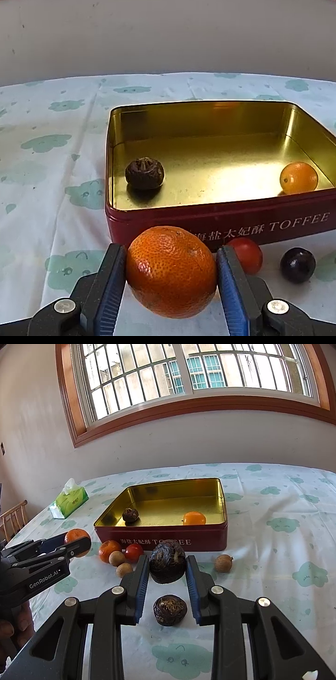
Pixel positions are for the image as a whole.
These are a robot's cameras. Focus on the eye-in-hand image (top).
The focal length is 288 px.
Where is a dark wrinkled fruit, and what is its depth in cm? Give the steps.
Location: (144, 173)
Edges: (125, 177), (164, 172)
Apparent span = sqrt((164 - 125)**2 + (177 - 172)**2) = 39 px
True span ~ 3.8 cm
Depth = focal length * true span / apparent span = 288 * 3.8 / 39 = 28.1 cm
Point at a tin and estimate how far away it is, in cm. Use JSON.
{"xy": [238, 223], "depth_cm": 20.5}
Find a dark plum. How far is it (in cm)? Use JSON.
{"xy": [298, 265], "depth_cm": 18.8}
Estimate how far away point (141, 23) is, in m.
0.623
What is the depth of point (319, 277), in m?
0.198
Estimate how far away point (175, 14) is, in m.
0.614
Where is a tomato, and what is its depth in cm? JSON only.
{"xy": [247, 254], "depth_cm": 19.0}
